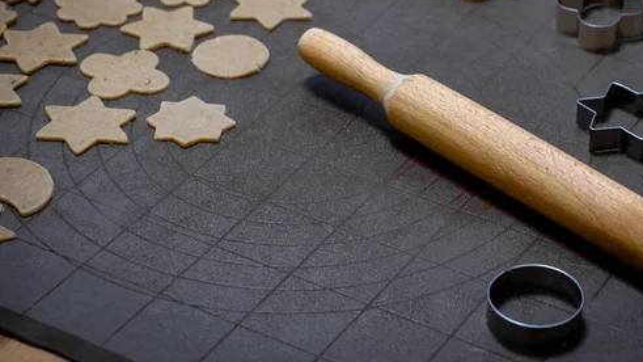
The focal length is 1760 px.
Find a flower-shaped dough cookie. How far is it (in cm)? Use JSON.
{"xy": [123, 74], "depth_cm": 87.3}
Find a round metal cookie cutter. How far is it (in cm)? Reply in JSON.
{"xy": [533, 281], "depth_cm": 75.4}
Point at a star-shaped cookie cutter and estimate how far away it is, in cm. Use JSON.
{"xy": [620, 133], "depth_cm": 80.8}
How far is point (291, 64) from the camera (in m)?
0.878
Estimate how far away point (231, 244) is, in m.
0.774
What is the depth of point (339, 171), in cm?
81.0
